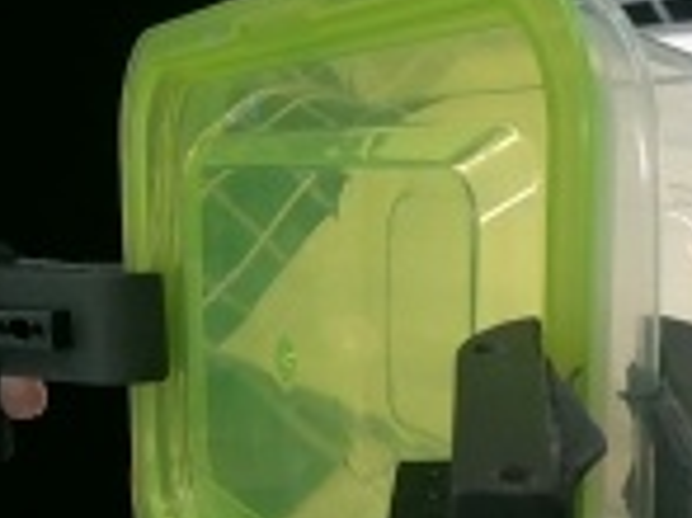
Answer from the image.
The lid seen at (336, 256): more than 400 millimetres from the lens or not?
No.
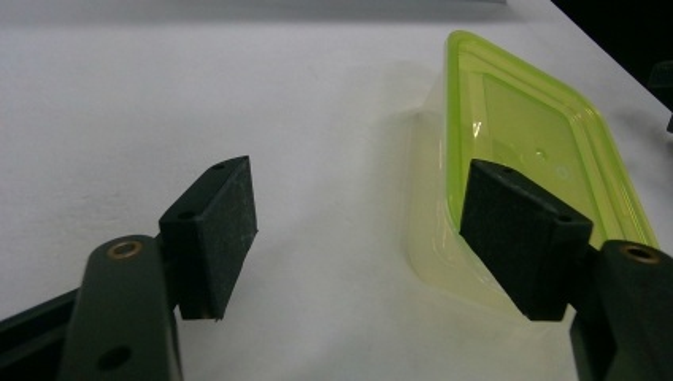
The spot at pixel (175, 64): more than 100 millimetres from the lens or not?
Yes.
